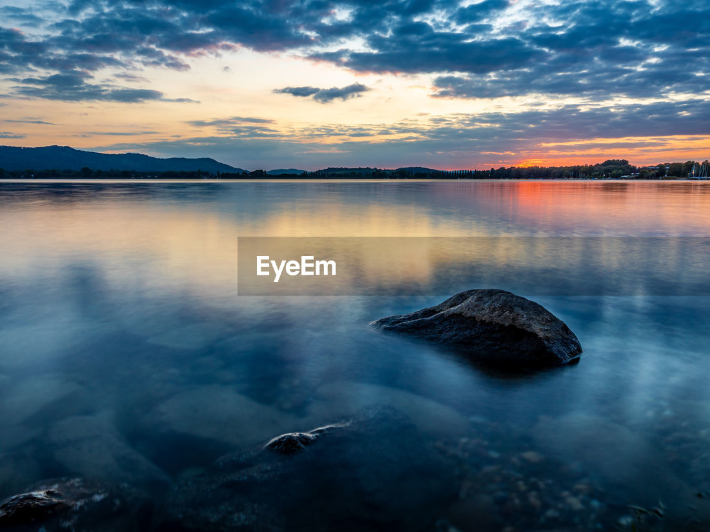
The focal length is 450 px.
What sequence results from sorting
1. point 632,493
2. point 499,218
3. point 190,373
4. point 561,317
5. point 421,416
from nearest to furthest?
point 632,493 → point 421,416 → point 190,373 → point 561,317 → point 499,218

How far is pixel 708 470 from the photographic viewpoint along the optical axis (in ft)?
13.4

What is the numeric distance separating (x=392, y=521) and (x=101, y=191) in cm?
7313

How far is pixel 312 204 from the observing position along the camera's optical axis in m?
40.4

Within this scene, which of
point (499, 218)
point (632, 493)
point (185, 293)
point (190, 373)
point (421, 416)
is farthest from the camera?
point (499, 218)

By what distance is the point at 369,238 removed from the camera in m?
18.9

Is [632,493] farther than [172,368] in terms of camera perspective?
No

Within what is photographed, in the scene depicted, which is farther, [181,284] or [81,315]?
[181,284]

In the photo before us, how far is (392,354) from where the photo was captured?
22.5 ft

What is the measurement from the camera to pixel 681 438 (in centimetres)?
459

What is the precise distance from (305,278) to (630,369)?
774 centimetres

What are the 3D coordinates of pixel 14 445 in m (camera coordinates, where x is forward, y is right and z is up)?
(4.56, -3.42, -1.81)

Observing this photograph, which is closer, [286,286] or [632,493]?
[632,493]

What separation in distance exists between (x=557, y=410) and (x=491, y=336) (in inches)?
74.7

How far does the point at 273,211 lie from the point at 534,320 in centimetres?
2760

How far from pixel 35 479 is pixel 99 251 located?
13.0 m

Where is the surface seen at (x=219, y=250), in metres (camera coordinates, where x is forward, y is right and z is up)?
(15.85, -4.76, 0.54)

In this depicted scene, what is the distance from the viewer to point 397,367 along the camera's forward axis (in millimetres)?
6375

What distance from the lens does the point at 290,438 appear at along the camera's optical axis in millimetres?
4522

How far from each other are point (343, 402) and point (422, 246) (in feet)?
38.9

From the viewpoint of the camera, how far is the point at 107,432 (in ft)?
15.8

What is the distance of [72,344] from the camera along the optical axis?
23.7ft

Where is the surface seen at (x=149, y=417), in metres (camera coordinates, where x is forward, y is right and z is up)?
(5.12, -2.32, -1.72)
